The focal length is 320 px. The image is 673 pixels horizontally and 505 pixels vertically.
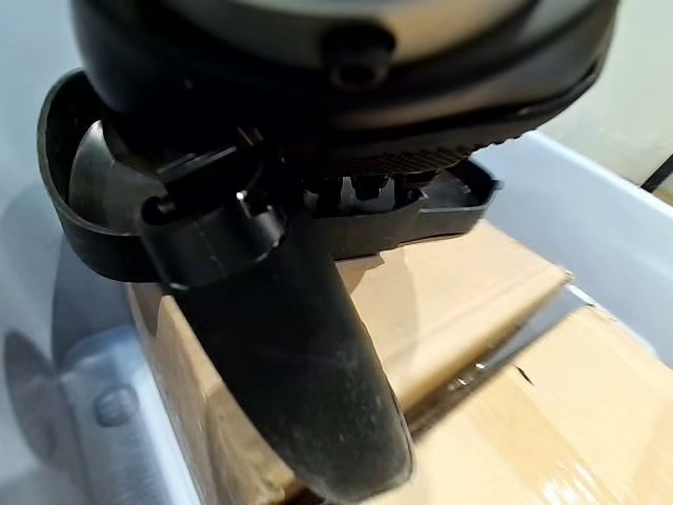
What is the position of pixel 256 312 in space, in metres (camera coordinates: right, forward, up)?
(-0.016, 0.062, -0.010)

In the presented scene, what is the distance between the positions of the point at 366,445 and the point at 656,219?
9.26 inches

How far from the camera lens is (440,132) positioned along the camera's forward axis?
2.22 inches

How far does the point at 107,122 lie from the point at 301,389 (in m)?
0.063

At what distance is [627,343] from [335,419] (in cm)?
20.2

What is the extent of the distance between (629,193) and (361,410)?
235 mm

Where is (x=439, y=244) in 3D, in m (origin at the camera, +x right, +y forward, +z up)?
(0.055, 0.173, 0.009)

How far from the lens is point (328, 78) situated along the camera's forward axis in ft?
0.152

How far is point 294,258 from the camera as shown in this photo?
6.4cm

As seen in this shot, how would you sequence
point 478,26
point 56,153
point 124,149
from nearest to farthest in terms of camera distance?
1. point 478,26
2. point 124,149
3. point 56,153

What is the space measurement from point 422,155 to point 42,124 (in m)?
0.141

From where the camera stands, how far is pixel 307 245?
6.6cm

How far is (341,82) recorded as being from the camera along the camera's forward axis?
0.047 metres

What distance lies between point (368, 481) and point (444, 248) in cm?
12.5

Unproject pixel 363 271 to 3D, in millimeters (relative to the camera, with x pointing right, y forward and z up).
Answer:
(12, 150, -5)

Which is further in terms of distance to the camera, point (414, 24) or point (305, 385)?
point (305, 385)

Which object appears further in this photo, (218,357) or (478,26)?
(218,357)

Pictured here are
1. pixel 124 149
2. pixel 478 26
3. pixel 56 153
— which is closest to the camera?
pixel 478 26

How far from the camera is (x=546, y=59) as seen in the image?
46mm

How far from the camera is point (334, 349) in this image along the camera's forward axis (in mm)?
66

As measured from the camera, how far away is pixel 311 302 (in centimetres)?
6.5

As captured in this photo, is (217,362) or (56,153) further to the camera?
(56,153)

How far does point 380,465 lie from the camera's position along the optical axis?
74 millimetres
